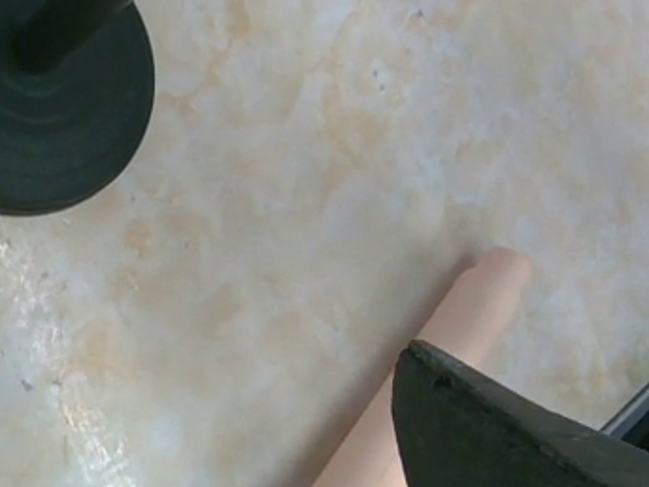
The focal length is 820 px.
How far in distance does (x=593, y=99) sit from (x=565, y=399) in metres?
0.18

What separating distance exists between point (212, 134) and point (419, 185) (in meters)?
0.12

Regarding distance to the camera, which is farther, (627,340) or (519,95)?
(627,340)

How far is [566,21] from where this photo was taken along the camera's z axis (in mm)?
523

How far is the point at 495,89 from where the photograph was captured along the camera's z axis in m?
0.47

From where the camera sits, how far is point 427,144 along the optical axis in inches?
16.90

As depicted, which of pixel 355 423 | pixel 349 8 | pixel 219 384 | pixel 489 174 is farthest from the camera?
pixel 489 174

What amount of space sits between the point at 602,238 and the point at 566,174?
46 millimetres

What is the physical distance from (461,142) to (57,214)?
0.758ft

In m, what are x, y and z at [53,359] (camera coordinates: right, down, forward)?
(-0.099, 0.042, 0.285)

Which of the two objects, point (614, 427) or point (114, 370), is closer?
point (114, 370)

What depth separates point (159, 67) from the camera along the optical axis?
330 millimetres

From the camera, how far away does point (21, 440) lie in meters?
0.27

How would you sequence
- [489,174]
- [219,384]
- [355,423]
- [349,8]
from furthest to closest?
[489,174] > [349,8] > [355,423] > [219,384]

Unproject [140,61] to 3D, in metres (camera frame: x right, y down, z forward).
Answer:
(-0.071, -0.070, 0.307)

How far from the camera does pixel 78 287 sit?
0.29 m

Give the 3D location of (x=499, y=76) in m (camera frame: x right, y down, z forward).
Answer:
(0.091, -0.091, 0.474)

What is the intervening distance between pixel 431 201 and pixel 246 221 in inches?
4.50

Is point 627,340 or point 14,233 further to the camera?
point 627,340

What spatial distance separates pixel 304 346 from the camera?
1.187ft

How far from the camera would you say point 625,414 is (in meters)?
0.51

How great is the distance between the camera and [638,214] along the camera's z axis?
544mm

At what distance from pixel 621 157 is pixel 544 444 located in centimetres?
46.9
